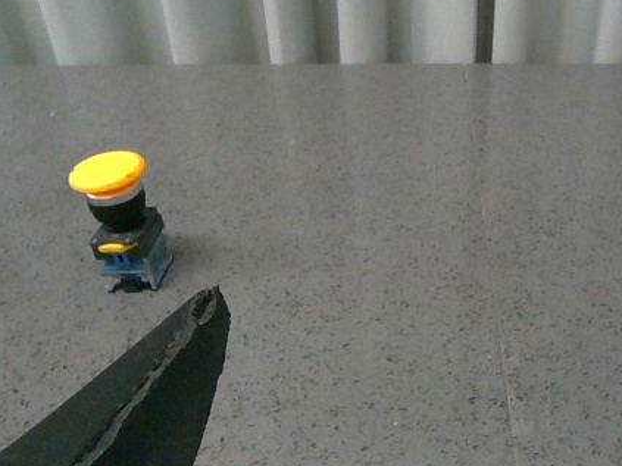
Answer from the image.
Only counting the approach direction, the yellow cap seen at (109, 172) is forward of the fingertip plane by 19.7 centimeters.
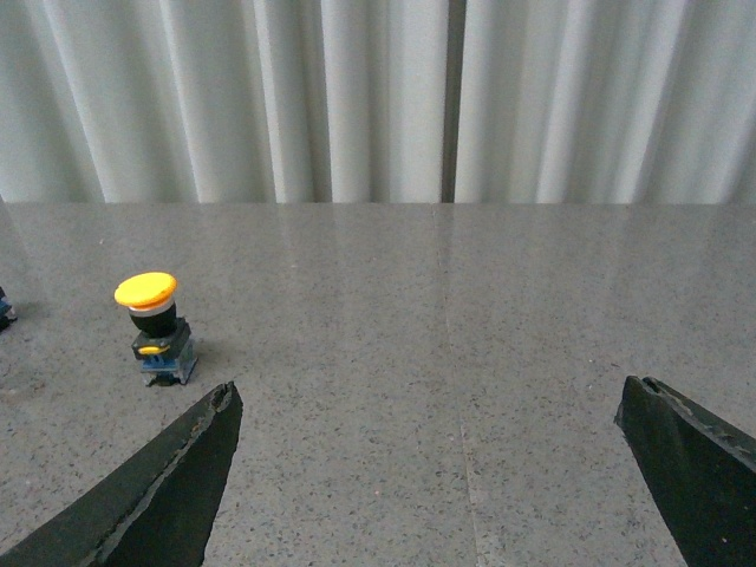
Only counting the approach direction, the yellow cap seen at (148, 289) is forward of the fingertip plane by 19.8 centimeters.
